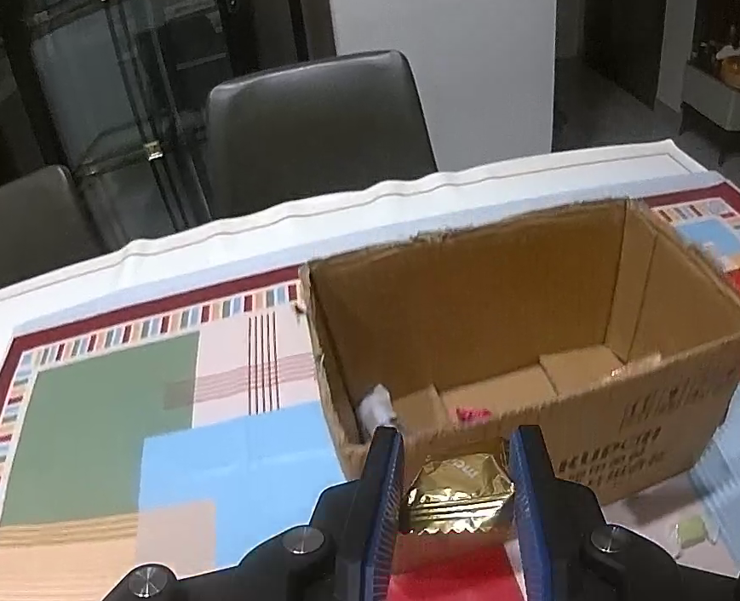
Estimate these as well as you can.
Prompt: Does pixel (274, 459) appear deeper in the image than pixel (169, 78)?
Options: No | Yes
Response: No

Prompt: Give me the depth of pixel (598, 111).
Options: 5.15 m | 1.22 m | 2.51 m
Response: 2.51 m

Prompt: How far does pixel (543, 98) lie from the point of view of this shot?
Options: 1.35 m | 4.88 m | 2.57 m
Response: 1.35 m

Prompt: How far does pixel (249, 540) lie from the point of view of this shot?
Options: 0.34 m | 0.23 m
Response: 0.34 m

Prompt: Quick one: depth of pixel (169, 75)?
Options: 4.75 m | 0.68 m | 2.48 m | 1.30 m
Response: 1.30 m

